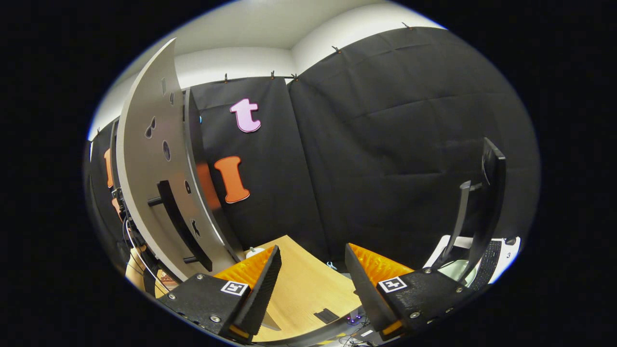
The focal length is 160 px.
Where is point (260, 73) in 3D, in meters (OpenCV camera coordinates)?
(-0.175, -0.419, 0.411)

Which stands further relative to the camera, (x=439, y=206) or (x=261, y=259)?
(x=439, y=206)

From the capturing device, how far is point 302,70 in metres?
0.473

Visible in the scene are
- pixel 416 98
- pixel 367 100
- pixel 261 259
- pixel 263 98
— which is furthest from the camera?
pixel 263 98

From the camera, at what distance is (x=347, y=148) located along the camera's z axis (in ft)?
0.890

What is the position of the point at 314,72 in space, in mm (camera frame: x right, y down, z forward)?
(11, -269, 273)

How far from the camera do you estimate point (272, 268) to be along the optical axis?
0.101 m

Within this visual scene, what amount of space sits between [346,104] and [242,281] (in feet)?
0.992

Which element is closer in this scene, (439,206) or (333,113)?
(439,206)

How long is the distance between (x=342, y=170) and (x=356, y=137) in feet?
0.259

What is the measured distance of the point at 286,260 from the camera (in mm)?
212

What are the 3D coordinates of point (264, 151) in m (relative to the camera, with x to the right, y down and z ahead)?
(-0.092, -0.060, 0.302)

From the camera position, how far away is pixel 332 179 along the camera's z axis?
31.8 centimetres

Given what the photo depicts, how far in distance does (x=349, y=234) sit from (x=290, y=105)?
37.0 centimetres

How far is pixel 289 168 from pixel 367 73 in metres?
0.267

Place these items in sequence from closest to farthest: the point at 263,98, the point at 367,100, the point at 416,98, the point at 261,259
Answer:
the point at 261,259 < the point at 416,98 < the point at 367,100 < the point at 263,98

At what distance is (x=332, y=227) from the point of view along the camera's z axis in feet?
1.153

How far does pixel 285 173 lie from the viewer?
0.324 m

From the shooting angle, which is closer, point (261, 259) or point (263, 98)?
point (261, 259)

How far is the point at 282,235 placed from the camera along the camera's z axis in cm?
31.8

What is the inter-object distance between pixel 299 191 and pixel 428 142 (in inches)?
10.80

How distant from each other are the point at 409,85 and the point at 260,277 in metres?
0.299

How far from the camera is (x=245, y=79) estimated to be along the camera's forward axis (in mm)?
268
